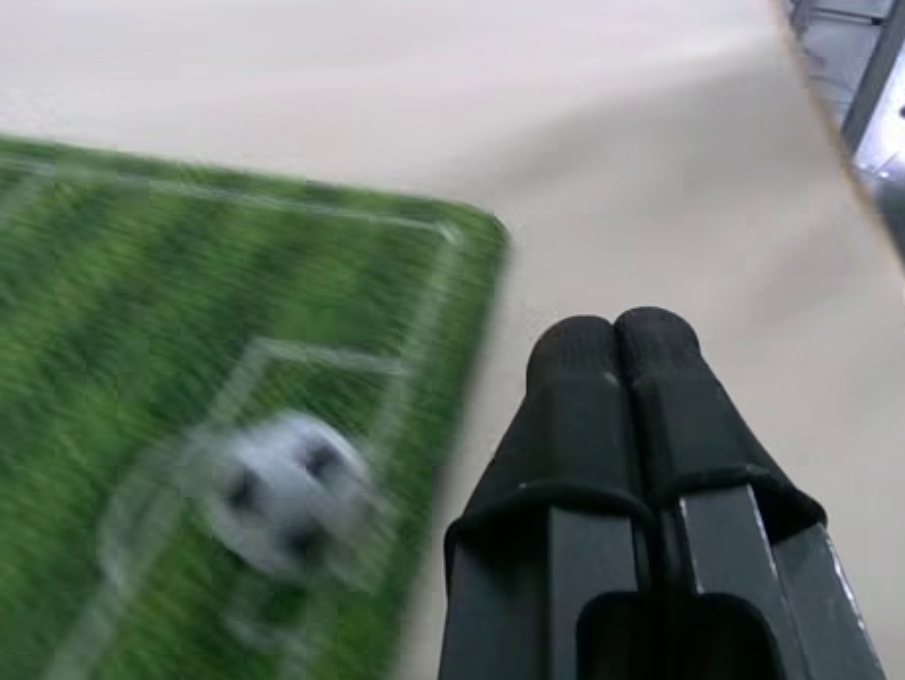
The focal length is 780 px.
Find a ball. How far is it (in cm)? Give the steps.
Position in the image: (267, 486)
Opposite edges: (231, 549), (344, 436)
Size in the image = sqrt((344 - 231)^2 + (549 - 436)^2) = 160 px
Physical size ≈ 2.5 cm
Distance = focal length * physical size / size in the image = 780 * 2.5 / 160 = 12.2 cm
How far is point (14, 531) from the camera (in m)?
0.116
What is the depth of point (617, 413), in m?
0.074
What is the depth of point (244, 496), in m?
0.120
